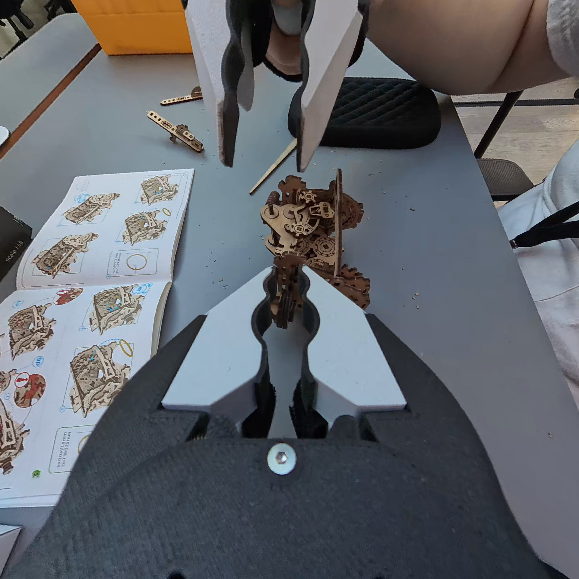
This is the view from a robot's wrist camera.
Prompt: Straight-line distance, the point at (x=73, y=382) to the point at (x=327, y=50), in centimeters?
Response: 25 cm

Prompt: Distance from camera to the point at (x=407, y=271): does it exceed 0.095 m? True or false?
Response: True

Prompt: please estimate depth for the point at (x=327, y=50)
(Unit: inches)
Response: 4 in

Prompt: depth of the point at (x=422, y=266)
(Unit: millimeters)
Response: 215 mm

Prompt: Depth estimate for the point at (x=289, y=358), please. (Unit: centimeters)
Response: 18 cm

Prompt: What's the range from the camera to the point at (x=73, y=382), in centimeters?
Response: 17 cm

